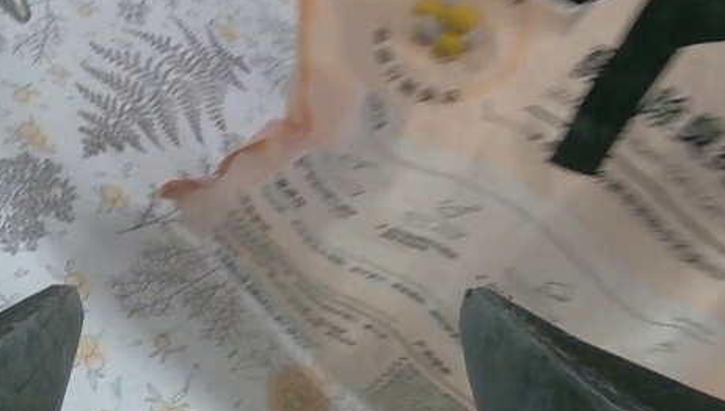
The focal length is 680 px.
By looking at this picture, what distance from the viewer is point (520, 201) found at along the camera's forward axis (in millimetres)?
234

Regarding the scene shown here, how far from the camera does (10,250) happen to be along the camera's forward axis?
0.335 meters

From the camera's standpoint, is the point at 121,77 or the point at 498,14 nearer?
the point at 498,14

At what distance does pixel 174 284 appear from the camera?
38.1 centimetres

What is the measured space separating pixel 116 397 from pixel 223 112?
21.3 cm

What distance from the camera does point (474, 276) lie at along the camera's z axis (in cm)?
25.7

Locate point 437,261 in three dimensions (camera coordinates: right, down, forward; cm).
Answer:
(2.7, 2.1, 25.6)

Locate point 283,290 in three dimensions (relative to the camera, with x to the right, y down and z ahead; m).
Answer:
(-0.034, 0.036, 0.281)

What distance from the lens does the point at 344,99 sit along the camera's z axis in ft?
0.729

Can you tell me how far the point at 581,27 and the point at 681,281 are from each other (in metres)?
0.088

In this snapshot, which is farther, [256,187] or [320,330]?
[320,330]

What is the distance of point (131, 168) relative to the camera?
0.400 metres

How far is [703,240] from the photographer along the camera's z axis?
221 millimetres

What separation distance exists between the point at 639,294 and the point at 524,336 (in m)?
0.136

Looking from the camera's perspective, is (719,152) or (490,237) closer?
(719,152)

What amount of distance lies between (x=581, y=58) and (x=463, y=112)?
0.125 ft

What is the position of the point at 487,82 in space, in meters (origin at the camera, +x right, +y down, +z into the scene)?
(0.036, -0.037, 0.208)

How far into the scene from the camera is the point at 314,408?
398 mm

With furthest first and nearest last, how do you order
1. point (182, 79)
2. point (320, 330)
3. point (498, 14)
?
point (182, 79) → point (320, 330) → point (498, 14)

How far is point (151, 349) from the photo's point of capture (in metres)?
0.356

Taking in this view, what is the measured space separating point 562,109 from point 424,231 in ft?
0.207

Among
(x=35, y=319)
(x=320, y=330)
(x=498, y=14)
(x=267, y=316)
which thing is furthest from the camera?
(x=267, y=316)

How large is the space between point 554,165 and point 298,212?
9.0 centimetres
